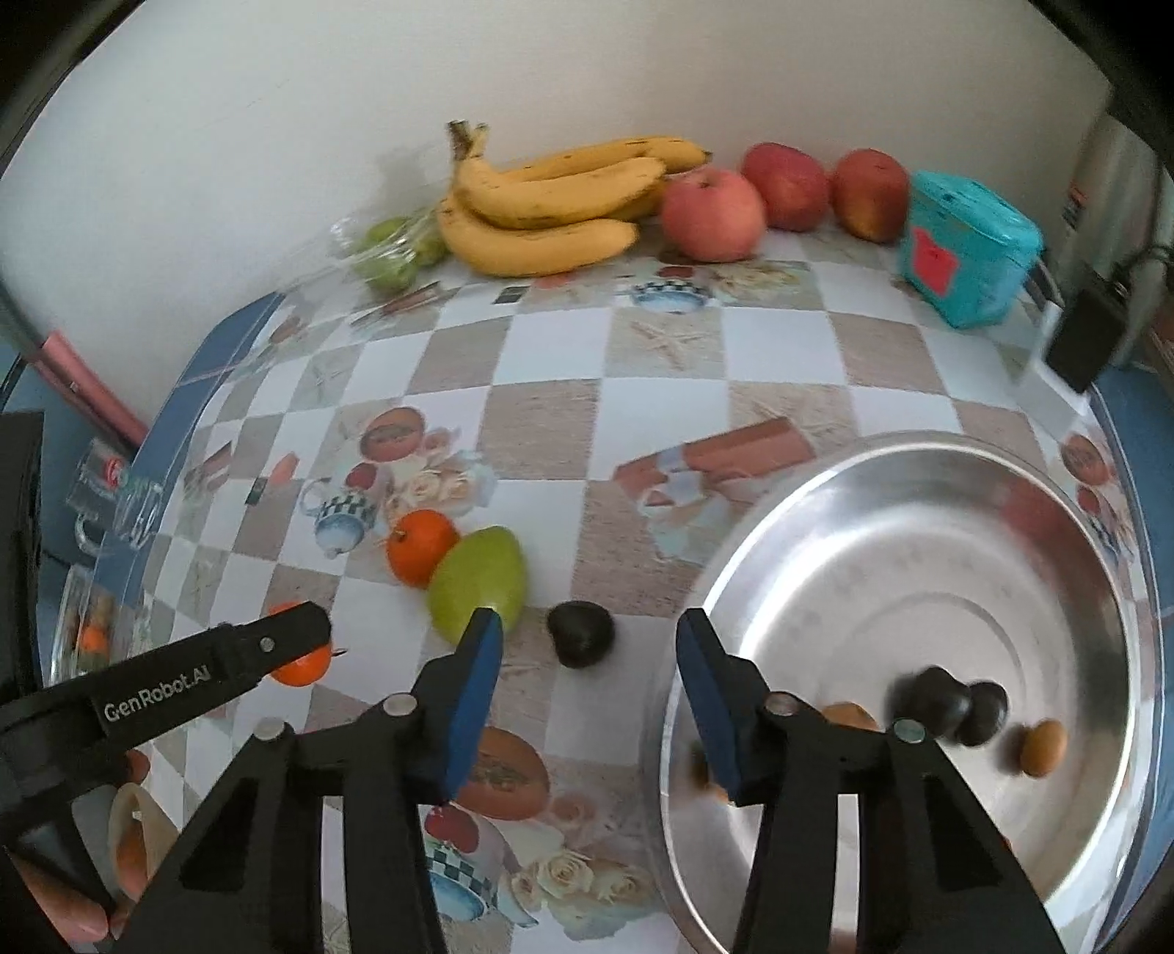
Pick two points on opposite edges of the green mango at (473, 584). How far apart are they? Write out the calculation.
Physical size ≈ 4.1 cm
Edge pixels: (427, 595), (526, 573)
Apparent size = √((526 − 427)² + (595 − 573)²) = 101 px
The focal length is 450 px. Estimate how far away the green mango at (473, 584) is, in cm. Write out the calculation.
Depth = focal length × physical size ÷ apparent size = 450 × 4.1 ÷ 101 = 18.3 cm
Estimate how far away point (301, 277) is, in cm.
32.6
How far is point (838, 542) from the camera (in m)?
0.164
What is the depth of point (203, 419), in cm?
35.2
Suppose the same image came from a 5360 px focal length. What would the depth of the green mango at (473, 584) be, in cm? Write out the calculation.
Depth = focal length × physical size ÷ apparent size = 5360 × 4.1 ÷ 101 = 217.6 cm
